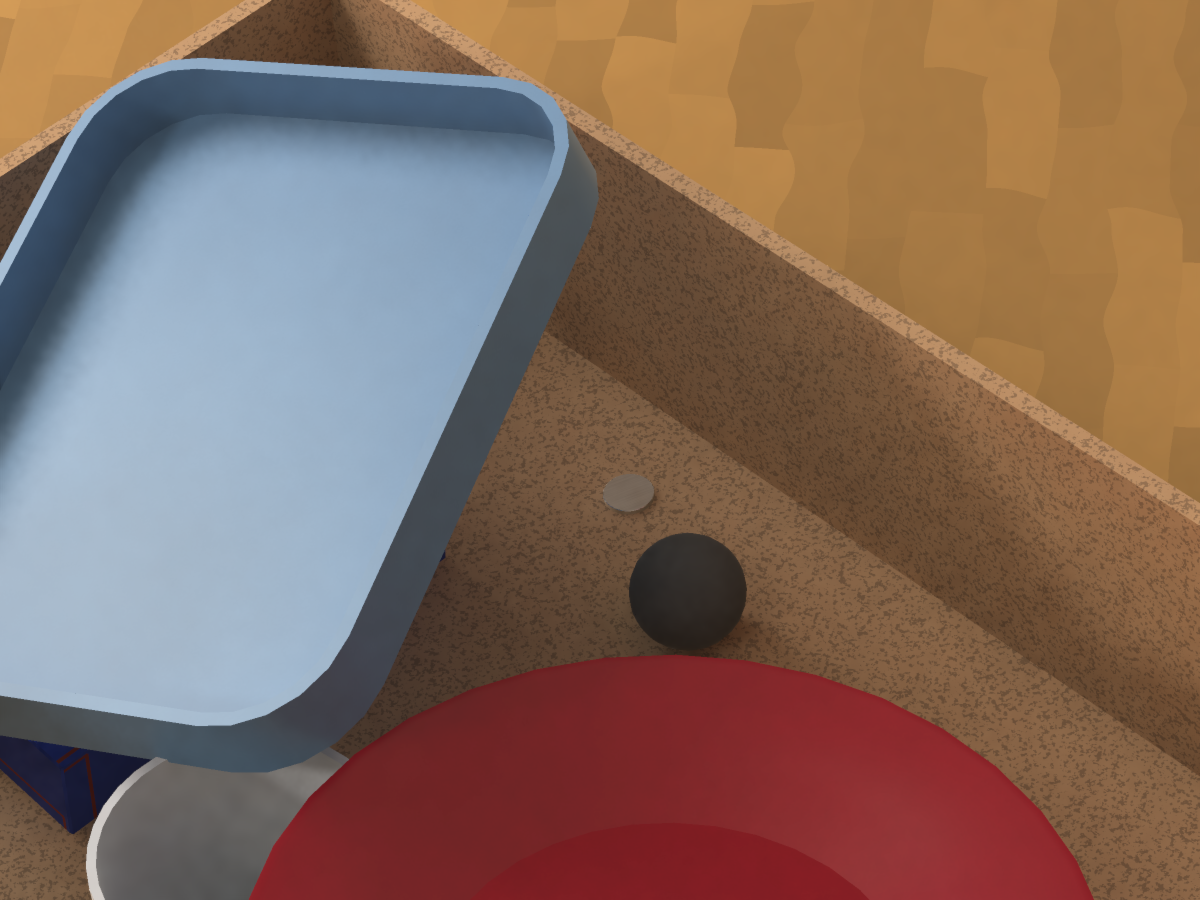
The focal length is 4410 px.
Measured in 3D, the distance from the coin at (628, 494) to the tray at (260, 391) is 17 centimeters.
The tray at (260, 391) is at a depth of 143 centimeters.
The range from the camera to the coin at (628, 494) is 155 centimeters.
